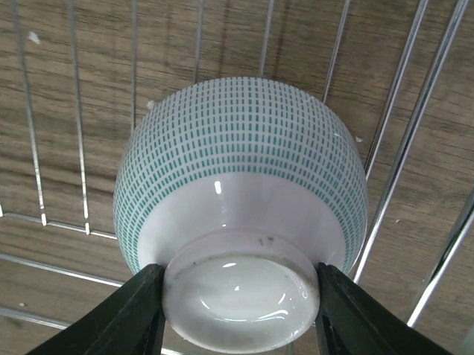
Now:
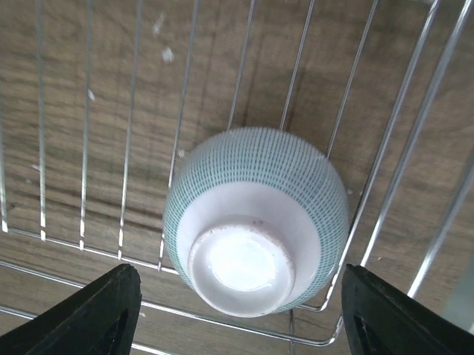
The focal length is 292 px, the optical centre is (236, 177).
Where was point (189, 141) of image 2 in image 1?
[158, 88]
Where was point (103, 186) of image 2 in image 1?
[66, 151]
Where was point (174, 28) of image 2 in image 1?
out of view
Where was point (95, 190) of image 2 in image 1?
[57, 156]
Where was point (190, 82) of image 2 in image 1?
[150, 11]
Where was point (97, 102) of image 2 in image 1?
[43, 47]
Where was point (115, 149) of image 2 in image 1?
[74, 105]
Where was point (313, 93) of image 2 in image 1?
[306, 10]
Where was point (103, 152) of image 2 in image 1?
[60, 110]
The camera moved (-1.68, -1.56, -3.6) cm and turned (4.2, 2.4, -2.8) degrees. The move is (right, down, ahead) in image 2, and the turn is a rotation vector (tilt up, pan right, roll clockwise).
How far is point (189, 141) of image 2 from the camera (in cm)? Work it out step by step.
Same point in image 1: (158, 88)
Lens distortion: small
Without the rotation = (158, 88) rotated by (-4.2, -2.4, 2.8) degrees = (150, 106)
Shift in x = 150 - 189 = -39 px
Pixels from centre = 150 - 236 = -86 px
Depth = (focal length × move right - pixels from centre × move ahead) / shift = (292 × (-1.68) - (-86) × (-3.6)) / (-39) = (-490.56 - 309.6) / (-39) = -800.16 / (-39) = 20.5 cm
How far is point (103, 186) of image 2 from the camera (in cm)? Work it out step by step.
Same point in image 1: (66, 151)
Lens distortion: small
Without the rotation = (66, 151) rotated by (-4.2, -2.4, 2.8) degrees = (51, 163)
Shift in x = 51 - 103 = -52 px
Pixels from centre = 51 - 236 = -185 px
Depth = (focal length × move right - pixels from centre × move ahead) / shift = (292 × (-1.68) - (-185) × (-3.6)) / (-52) = (-490.56 - 666) / (-52) = -1156.56 / (-52) = 22.2 cm
